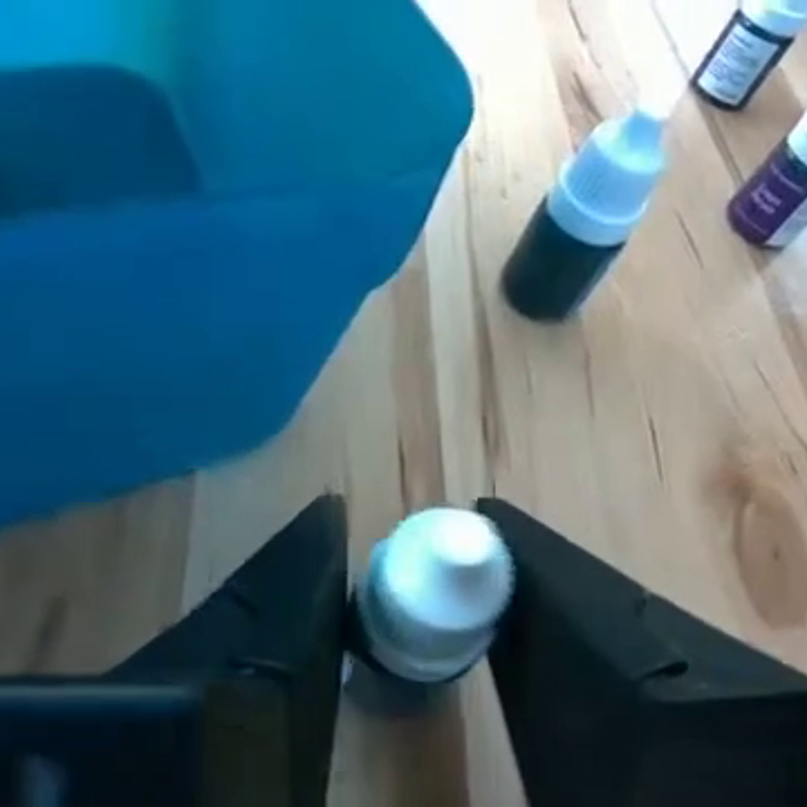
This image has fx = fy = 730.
Suppose the dark food coloring bottle seen at (588, 214) is moved to where the white-capped bottle seen at (433, 590) now sits. Which way does it go in the image, right or left?
A: right
B: left
B
Which direction, left or right, is a sideways-moving arm going if it passes over the white-capped bottle seen at (433, 590) before the dark food coloring bottle seen at (588, 214)?
A: right
B: left
A
If the two objects were slid sideways until they lined up along the camera's line of sight, which would be blocked from view, the dark food coloring bottle seen at (588, 214) or the white-capped bottle seen at (433, 590)?
A: the white-capped bottle
B: the dark food coloring bottle
B
Cropping in from just one edge, from which edge, bottom or top, would the dark food coloring bottle seen at (588, 214) survive longer than the white-capped bottle seen at (433, 590)?
A: bottom
B: top
A
